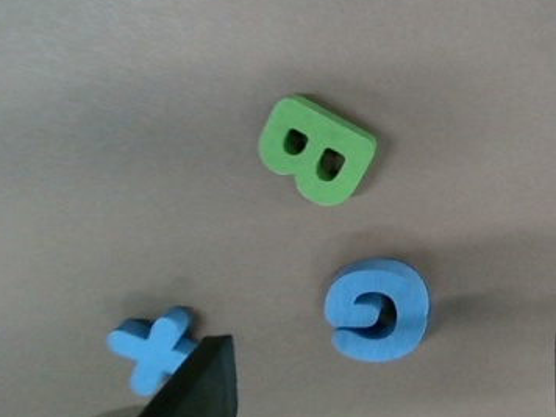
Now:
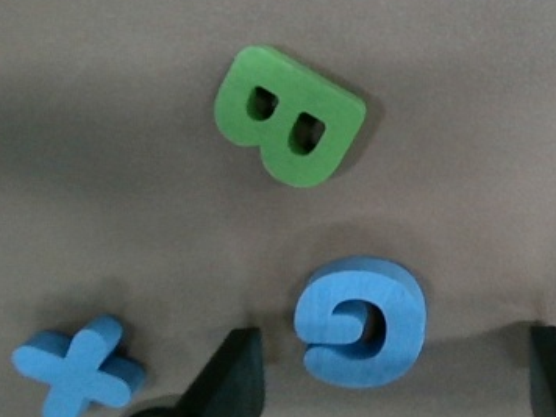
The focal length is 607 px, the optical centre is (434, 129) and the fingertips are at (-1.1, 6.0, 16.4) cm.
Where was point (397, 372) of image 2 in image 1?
[407, 348]
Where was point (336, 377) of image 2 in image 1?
[358, 353]
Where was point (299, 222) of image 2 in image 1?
[326, 231]
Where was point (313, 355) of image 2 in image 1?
[339, 336]
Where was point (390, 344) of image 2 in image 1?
[400, 326]
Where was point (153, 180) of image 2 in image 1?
[211, 200]
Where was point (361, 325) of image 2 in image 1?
[377, 312]
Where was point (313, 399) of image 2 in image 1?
[339, 371]
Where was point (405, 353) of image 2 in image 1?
[412, 334]
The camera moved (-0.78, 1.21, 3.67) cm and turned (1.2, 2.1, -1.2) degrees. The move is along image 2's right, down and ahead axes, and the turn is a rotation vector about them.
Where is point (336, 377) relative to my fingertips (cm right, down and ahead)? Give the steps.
Match in image 1: (358, 353)
Lens distortion: small
With the camera's turn undone = (358, 353) rotated by (-1.2, -2.1, 1.2) degrees = (330, 367)
Shift in y = 367 - 377 = -10 px
Pixels from centre = 367 - 129 = 238 px
Depth = (focal length * move down - pixels from centre * move ahead) / shift = (607 * 1.21 - 238 * 3.67) / (-10) = (734.47 - 873.46) / (-10) = -138.99 / (-10) = 13.9 cm
Right of the camera = (x - centre x) * depth / focal length = (336 - 434) * 13.9 / 607 = -2.2 cm
Down from the camera = (y - centre y) * depth / focal length = (377 - 129) * 13.9 / 607 = 5.7 cm
From the fingertips = (right, down, depth) - fingertips = (-2.2, 5.7, 13.9) - (-1.1, 6.0, 16.4) = (-1.1, -0.3, -2.5) cm
Between the fingers? yes
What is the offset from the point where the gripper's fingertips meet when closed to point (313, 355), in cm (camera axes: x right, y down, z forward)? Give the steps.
Match in image 1: (339, 336)
Lens distortion: small
With the camera's turn undone = (339, 336) rotated by (-1.2, -2.1, 1.2) degrees = (311, 349)
Shift in y = 349 - 355 = -6 px, too small to triangulate
Depth by eye ~ 14.6 cm
Right of the camera = (x - centre x) * depth / focal length = (313 - 434) * 14.6 / 607 = -2.9 cm
Down from the camera = (y - centre y) * depth / focal length = (355 - 129) * 14.6 / 607 = 5.4 cm
From the fingertips = (right, down, depth) - fingertips = (-2.9, 5.4, 14.6) - (-1.1, 6.0, 16.4) = (-1.8, -0.6, -1.8) cm
Between the fingers? yes
